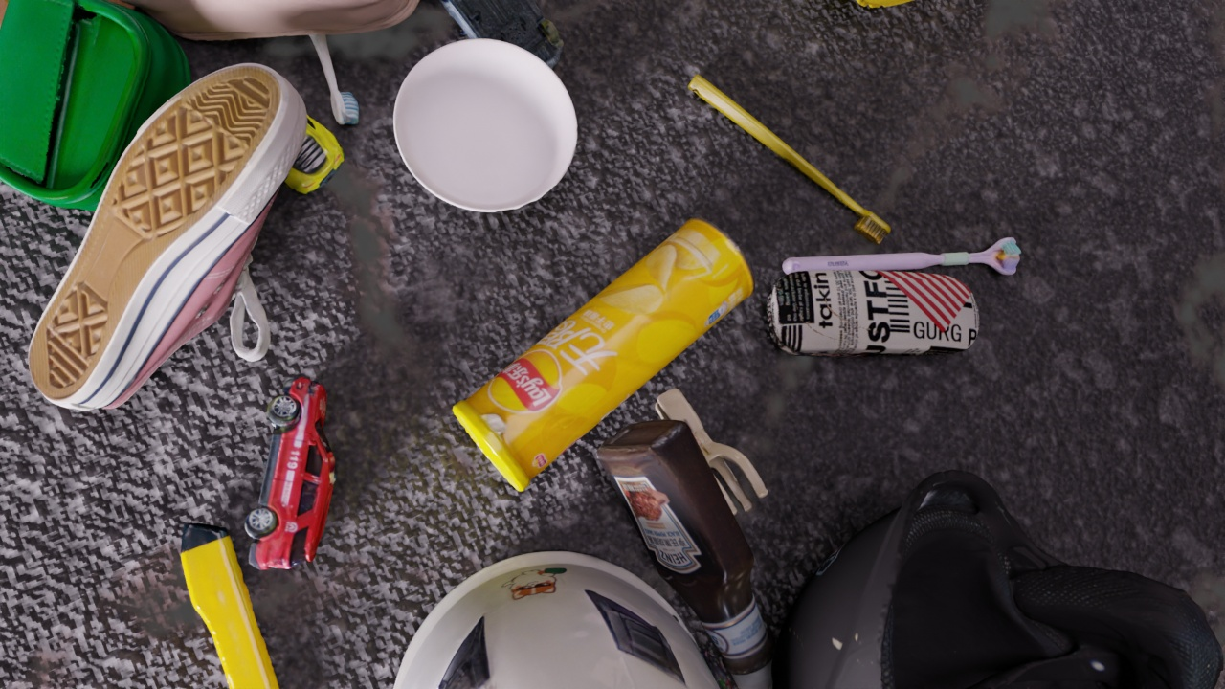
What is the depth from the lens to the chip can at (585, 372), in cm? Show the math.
Edges: (481, 452), (733, 242)
True size across the line of sight ≈ 22.1 cm
Size in pixels = sqrt((733 - 481)^2 + (452 - 242)^2) = 328 px
Focal length ≈ 880 px
Distance = focal length * true size / size in pixels = 880 * 22.1 / 328 = 59.3 cm
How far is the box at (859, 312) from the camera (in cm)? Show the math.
Edges: (767, 314), (978, 310)
True size across the line of sight ≈ 15.5 cm
Size in pixels = sqrt((978 - 767)^2 + (314 - 310)^2) = 211 px
Distance = focal length * true size / size in pixels = 880 * 15.5 / 211 = 64.6 cm
